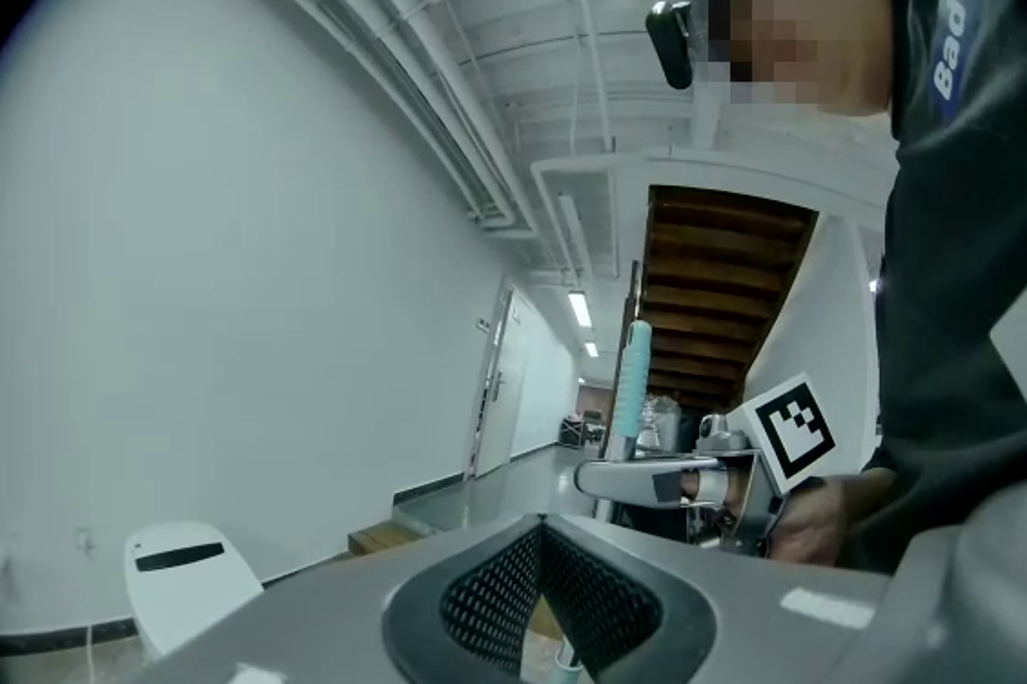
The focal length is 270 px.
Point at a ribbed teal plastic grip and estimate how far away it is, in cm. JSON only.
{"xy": [636, 359], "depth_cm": 21.3}
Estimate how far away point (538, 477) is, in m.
3.020
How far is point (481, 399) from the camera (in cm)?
257.2
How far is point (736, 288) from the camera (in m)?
1.932
